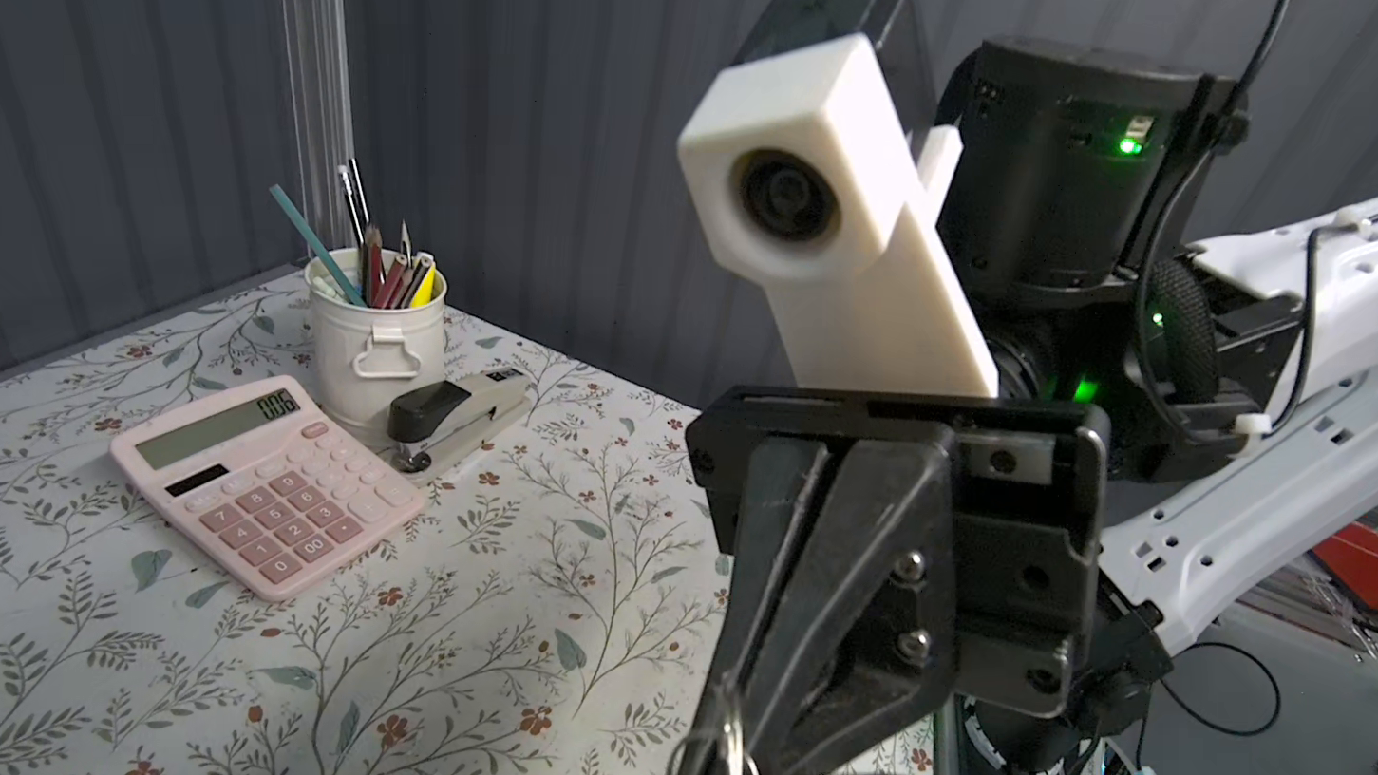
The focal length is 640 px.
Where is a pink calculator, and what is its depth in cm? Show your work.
Pixel: (253, 474)
Edges: (183, 407), (352, 558)
Size in the image = sqrt((352 - 183)^2 + (558 - 407)^2) = 227 px
True size ≈ 15.1 cm
Depth = focal length * true size / size in the image = 640 * 15.1 / 227 = 42.6 cm
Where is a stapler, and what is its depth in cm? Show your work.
Pixel: (449, 414)
Edges: (452, 380), (468, 453)
Size in the image = sqrt((468 - 452)^2 + (453 - 380)^2) = 75 px
True size ≈ 5.7 cm
Depth = focal length * true size / size in the image = 640 * 5.7 / 75 = 48.6 cm
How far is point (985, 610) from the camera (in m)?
0.16
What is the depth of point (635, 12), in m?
0.56
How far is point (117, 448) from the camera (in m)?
0.39
